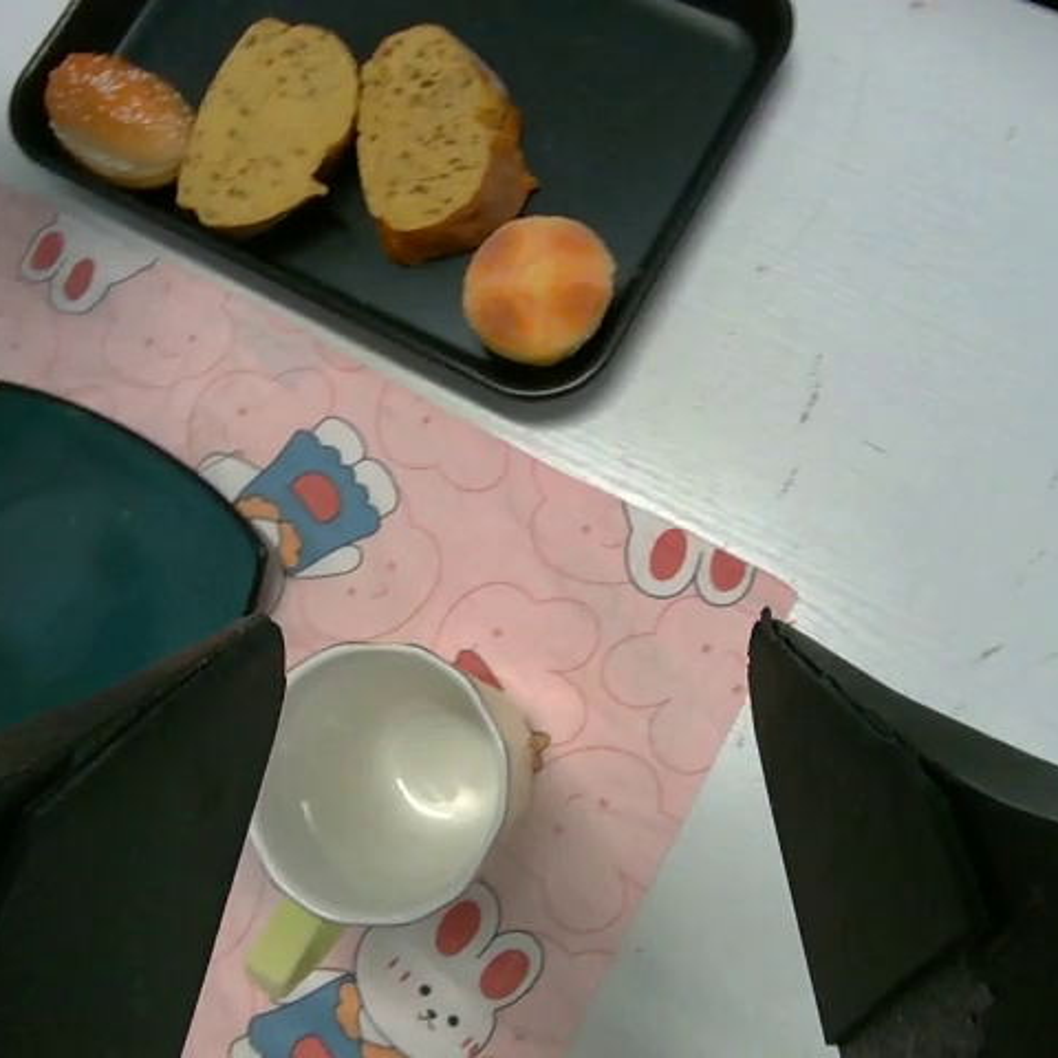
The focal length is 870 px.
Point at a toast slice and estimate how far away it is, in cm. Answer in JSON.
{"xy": [446, 177], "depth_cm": 39.4}
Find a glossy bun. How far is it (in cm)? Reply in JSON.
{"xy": [117, 115], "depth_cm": 39.9}
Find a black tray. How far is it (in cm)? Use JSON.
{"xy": [635, 93], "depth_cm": 41.7}
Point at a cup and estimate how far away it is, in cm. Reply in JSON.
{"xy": [397, 781], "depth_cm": 35.1}
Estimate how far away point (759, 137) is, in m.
0.406
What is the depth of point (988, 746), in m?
0.091
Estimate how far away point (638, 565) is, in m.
0.372
